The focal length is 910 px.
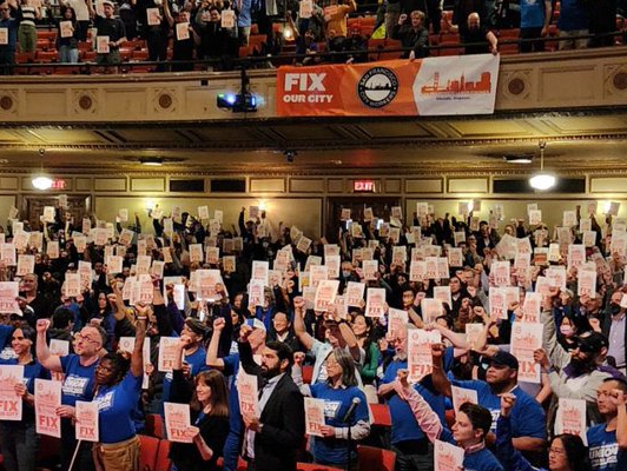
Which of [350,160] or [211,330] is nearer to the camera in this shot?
[211,330]

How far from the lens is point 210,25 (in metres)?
13.2

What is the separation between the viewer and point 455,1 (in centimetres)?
1309

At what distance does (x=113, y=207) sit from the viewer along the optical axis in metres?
20.1

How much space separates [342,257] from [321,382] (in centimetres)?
854

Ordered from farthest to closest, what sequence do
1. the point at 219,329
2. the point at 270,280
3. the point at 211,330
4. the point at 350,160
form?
1. the point at 350,160
2. the point at 270,280
3. the point at 211,330
4. the point at 219,329

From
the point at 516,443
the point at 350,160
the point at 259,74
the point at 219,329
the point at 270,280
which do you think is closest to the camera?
the point at 516,443

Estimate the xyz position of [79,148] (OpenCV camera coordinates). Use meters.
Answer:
(-4.32, -1.60, 16.42)

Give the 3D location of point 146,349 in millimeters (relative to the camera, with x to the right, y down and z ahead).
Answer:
(-1332, 906, 7182)

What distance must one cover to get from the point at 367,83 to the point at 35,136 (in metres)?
5.94

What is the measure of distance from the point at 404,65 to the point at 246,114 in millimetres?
2368

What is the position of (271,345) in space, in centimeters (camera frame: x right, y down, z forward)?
(-28, 72, 602)

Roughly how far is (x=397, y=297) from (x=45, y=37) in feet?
23.9

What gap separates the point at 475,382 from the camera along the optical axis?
6.34 meters

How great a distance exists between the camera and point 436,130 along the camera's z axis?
14071 mm

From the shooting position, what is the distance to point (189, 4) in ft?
44.6

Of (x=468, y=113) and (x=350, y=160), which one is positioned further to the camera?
(x=350, y=160)

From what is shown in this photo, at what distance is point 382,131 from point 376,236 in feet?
6.78

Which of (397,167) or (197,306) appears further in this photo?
(397,167)

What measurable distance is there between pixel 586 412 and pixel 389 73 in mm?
7045

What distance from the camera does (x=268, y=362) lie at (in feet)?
19.6

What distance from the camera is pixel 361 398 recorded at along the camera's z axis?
6.08 meters

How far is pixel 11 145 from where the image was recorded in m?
15.9
